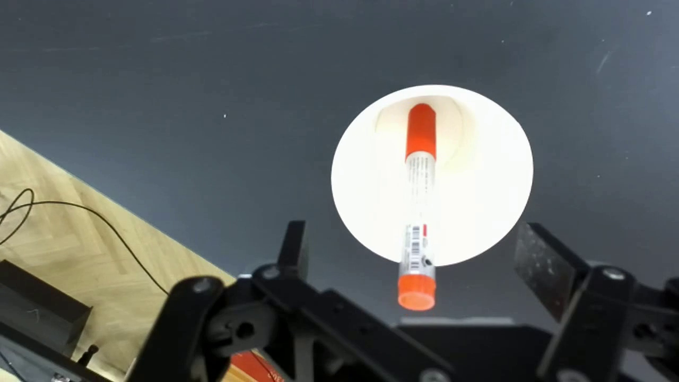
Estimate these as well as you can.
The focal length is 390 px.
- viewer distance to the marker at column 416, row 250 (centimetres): 18
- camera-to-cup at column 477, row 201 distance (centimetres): 21
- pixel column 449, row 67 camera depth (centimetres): 26
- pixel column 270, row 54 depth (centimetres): 27
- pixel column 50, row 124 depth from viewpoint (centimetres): 32
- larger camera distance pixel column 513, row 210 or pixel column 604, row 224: pixel column 604, row 224
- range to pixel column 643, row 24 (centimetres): 23
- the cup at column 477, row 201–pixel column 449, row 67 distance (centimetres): 10
